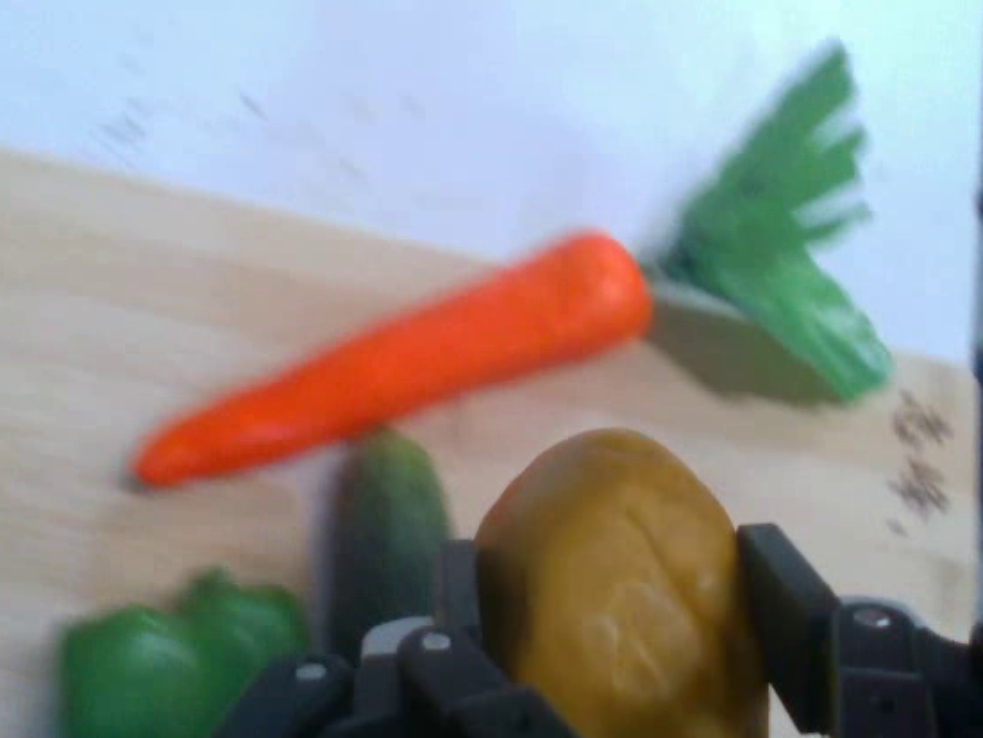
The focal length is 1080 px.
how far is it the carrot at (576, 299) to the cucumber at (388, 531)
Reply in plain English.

They're about 9.6 cm apart.

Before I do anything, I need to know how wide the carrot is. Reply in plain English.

I'd put it at 2.9 cm.

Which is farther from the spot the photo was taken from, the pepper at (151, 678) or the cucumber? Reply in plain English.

I think the cucumber.

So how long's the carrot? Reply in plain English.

around 17.0 cm

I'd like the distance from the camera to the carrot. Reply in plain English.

About 34.2 cm.

